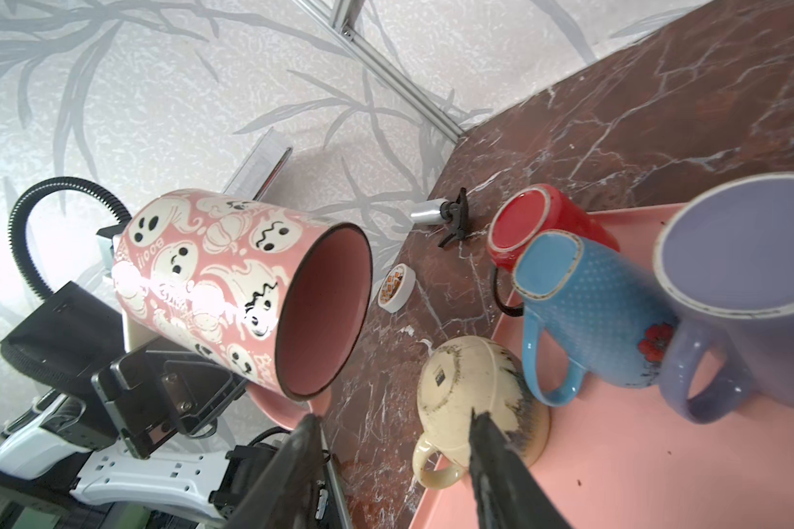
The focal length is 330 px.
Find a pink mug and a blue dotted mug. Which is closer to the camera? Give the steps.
Pink mug: pixel (244, 277), depth ≈ 14.0 cm
Blue dotted mug: pixel (596, 301), depth ≈ 20.2 cm
Comparison: 14.0 < 20.2
Answer: pink mug
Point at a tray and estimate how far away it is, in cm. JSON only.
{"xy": [632, 467], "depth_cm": 21.3}
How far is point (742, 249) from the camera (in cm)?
15.2
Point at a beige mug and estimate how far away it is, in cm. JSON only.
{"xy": [471, 377], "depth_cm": 25.4}
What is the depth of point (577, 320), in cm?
20.7
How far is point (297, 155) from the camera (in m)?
0.78
